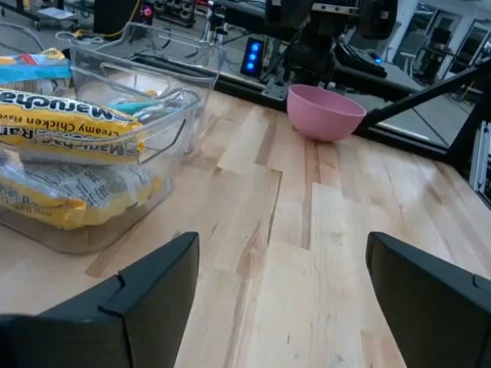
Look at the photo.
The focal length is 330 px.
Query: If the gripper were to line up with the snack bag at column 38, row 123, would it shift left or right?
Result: left
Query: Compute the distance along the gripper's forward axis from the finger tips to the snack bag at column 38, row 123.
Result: 4.8 inches
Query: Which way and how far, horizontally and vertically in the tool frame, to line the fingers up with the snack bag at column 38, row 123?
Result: left by 6.1 inches / up by 0.8 inches
